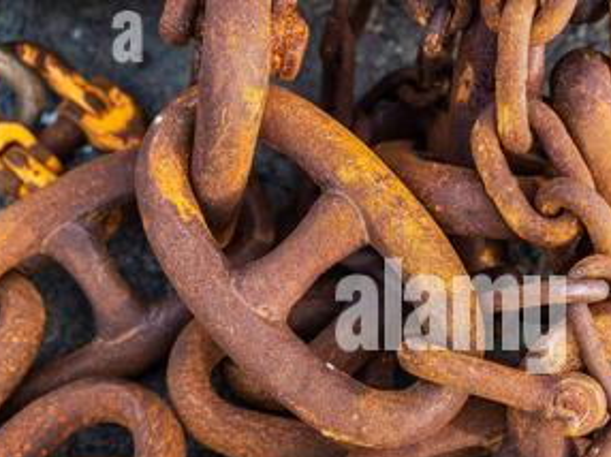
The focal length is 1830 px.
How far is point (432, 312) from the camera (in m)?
1.04
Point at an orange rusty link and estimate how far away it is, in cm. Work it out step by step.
Pixel: (306, 257)
Edges: (182, 99), (417, 436)
Size in pixels = √((417 - 182)² + (436 - 99)²) = 411 px
Actual size ≈ 23.5 cm
Distance = focal length · actual size / size in pixels = 1830 · 23.5 / 411 = 104.6 cm
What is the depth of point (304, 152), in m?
1.07
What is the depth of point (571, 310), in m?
1.03
